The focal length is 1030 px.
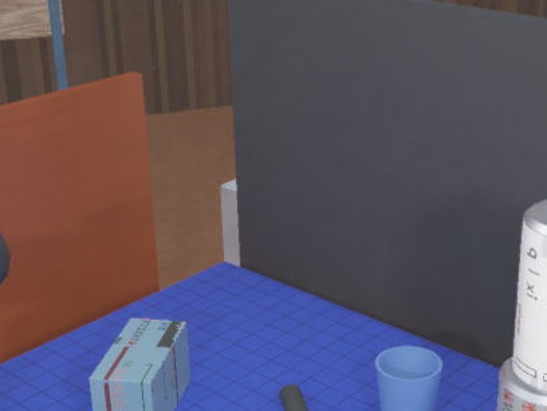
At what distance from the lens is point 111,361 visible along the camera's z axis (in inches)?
43.22

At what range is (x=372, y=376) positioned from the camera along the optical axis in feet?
3.919

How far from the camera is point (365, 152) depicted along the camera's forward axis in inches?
51.27

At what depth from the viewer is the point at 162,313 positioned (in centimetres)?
135.7

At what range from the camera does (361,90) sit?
4.188ft

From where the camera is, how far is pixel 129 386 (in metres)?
1.064

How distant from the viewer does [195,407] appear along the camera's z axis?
1.150 metres

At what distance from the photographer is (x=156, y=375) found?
107.5cm
